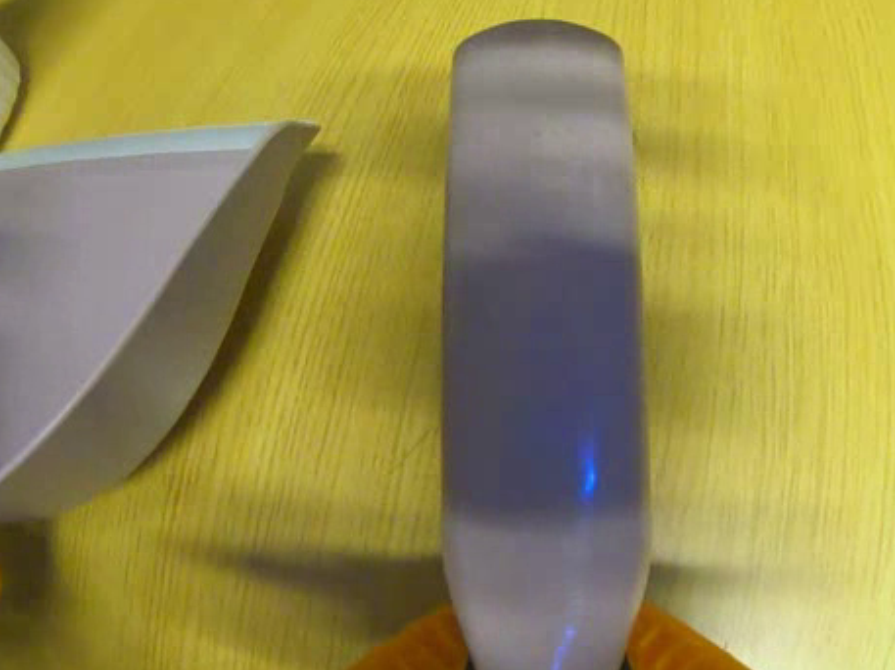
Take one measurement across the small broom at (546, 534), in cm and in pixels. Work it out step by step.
True span ≈ 3.2 cm
Edges: (443, 534), (645, 534)
Span in the image = 645 - 443 = 202 px
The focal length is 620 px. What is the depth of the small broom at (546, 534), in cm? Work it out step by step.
Depth = focal length × true span / span in the image = 620 × 3.2 / 202 = 9.8 cm
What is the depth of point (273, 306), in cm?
17.6
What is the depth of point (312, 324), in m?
0.17
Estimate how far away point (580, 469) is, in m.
0.09
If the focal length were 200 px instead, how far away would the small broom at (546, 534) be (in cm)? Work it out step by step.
Depth = focal length × true span / span in the image = 200 × 3.2 / 202 = 3.2 cm
